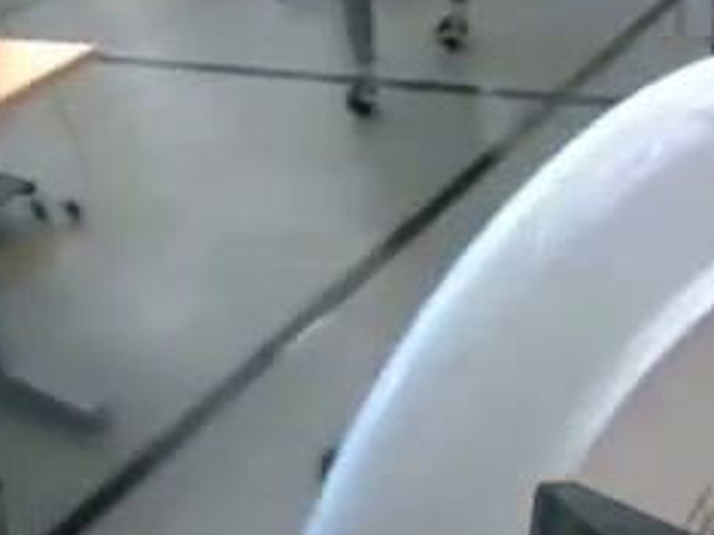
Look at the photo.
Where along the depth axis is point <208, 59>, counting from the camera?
4.08 m
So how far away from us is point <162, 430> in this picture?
2.18 m
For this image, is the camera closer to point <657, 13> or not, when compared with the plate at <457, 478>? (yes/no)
no
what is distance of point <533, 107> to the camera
3.23 m
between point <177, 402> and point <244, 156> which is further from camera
point <244, 156>
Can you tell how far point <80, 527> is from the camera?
1.94 m
